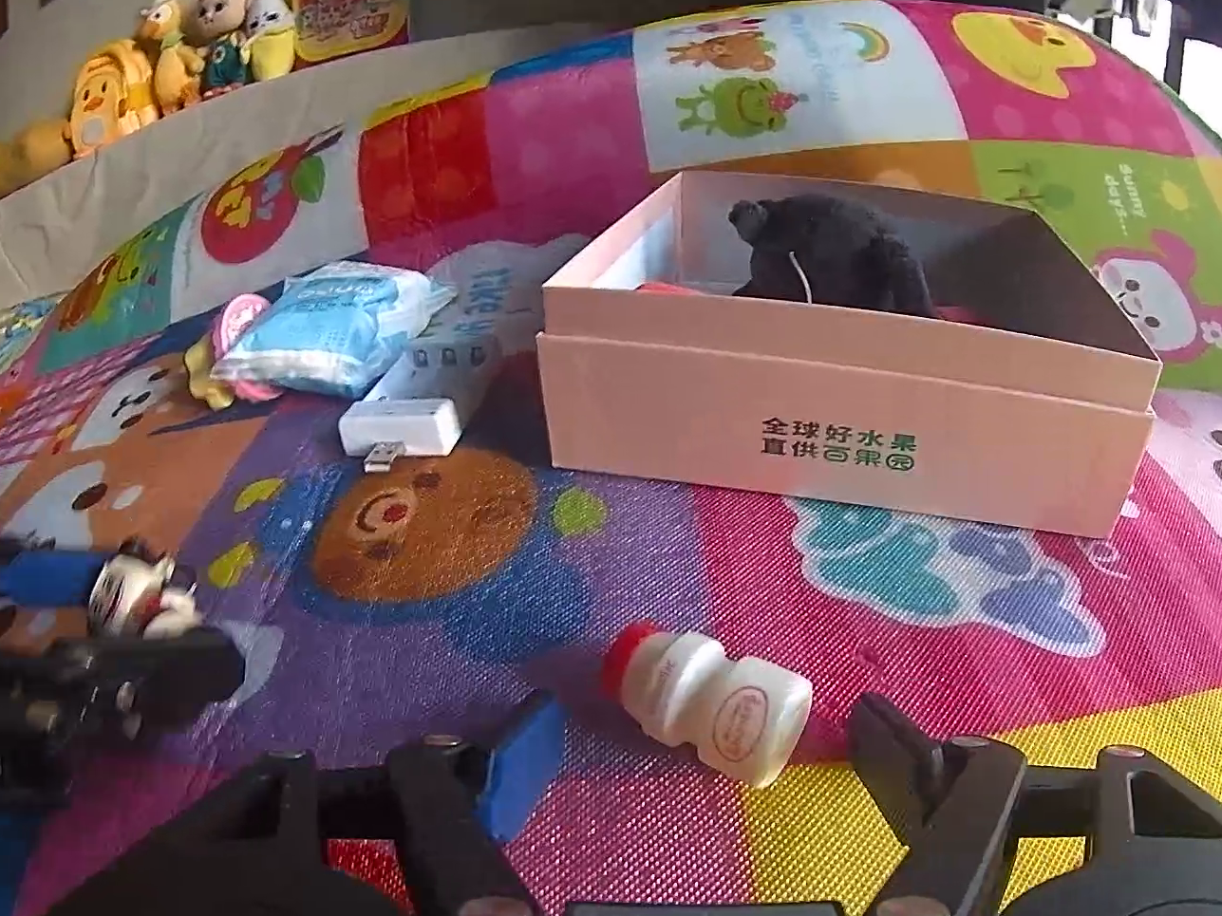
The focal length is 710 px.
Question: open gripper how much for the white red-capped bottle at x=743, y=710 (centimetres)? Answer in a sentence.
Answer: The white red-capped bottle at x=743, y=710 is approximately 2.3 cm in width.

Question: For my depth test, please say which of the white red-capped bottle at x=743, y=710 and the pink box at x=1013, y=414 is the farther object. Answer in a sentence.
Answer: For the white red-capped bottle at x=743, y=710 versus the pink box at x=1013, y=414, the deeper object is the pink box.

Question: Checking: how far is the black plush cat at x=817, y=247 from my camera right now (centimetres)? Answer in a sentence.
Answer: The black plush cat at x=817, y=247 appears at a camera distance of 26.5 cm.

